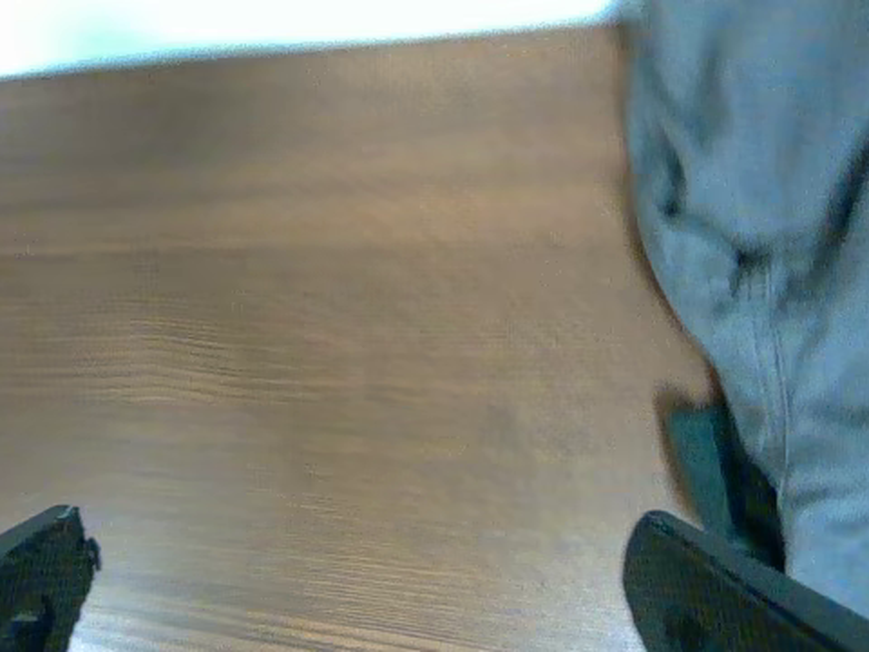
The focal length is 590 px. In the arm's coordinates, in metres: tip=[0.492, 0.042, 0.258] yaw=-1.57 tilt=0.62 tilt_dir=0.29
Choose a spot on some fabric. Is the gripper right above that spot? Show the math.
Fabric: pixel (786, 98)
Spot straight below the gripper: (446, 454)
Error right in the image ≈ 0.177 m
Error up in the image ≈ 0.183 m
Image right, in the arm's axes = (cos(yaw), sin(yaw)) = (cos(-1.57), sin(-1.57)) = (0.001, -1.000)
Image up, in the arm's axes = (-sin(yaw), cos(yaw)) = (1.000, 0.001)
Move = error right × image right + error up × image up = 0.177 × (0.001, -1.000) + 0.183 × (1.000, 0.001) = (0.183, -0.177) m
New position = tip + move = (0.492, 0.042) + (0.183, -0.177) = (0.675, -0.135) m
Distance to move = √(0.183² + (-0.177)²) = 0.255 m
Lined up (within 0.02 m)? 0.255 ≥ 0.02, so no
